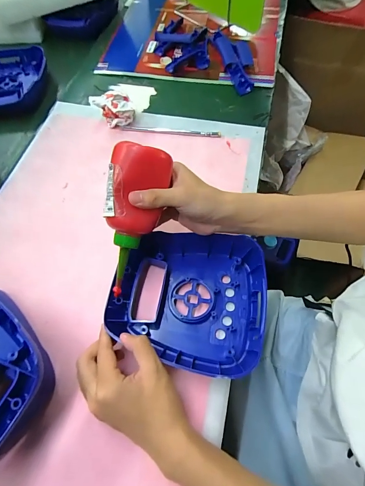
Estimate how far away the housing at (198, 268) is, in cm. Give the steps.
Edges: (105, 307), (266, 307)
Real size ≈ 19.9 cm
Apparent size = 266 - 105 = 161 px
Focal length ≈ 290 px
Distance from the camera = focal length × real size / apparent size = 290 × 19.9 / 161 = 35.8 cm
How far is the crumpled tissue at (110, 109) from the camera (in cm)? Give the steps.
Edges: (89, 104), (133, 104)
Real size ≈ 7.6 cm
Apparent size = 133 - 89 = 44 px
Distance from the camera = focal length × real size / apparent size = 290 × 7.6 / 44 = 50.1 cm
